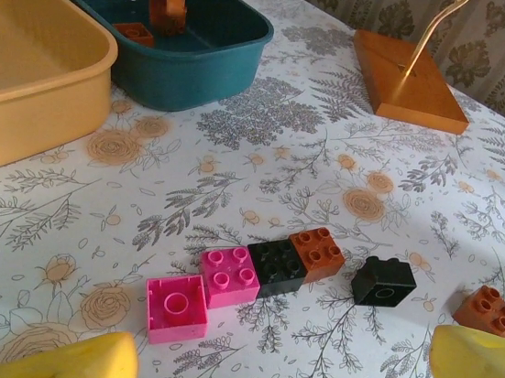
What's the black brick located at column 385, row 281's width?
0.043 m

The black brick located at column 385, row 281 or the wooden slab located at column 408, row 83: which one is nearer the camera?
the black brick

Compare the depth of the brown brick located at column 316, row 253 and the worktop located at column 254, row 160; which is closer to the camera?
the brown brick

